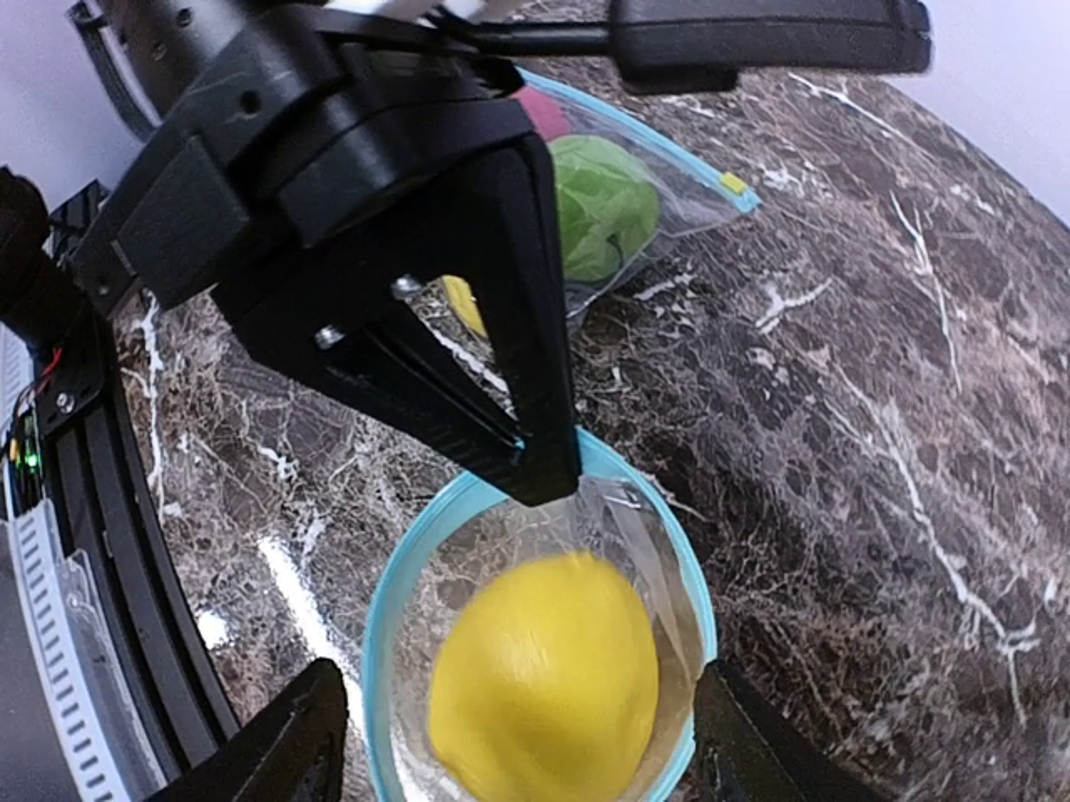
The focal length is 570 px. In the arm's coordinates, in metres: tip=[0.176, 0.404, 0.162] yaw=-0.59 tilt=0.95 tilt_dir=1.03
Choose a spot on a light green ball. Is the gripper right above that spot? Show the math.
Light green ball: pixel (607, 192)
Where the gripper would land: (546, 690)
Gap right in the image ≈ 0.036 m
Gap up in the image ≈ 0.216 m
Image right, in the arm's axes = (cos(yaw), sin(yaw)) = (cos(-0.59), sin(-0.59)) = (0.831, -0.556)
Image up, in the arm's axes = (-sin(yaw), cos(yaw)) = (0.556, 0.831)
Move = gap right × image right + gap up × image up = 0.036 × (0.831, -0.556) + 0.216 × (0.556, 0.831) = (0.150, 0.159) m
Target = tip + move = (0.176, 0.404) + (0.150, 0.159) = (0.326, 0.563) m
Distance to move = √(0.150² + 0.159²) = 0.219 m
Lined up (within 0.02 m)? 0.219 ≥ 0.02, so no
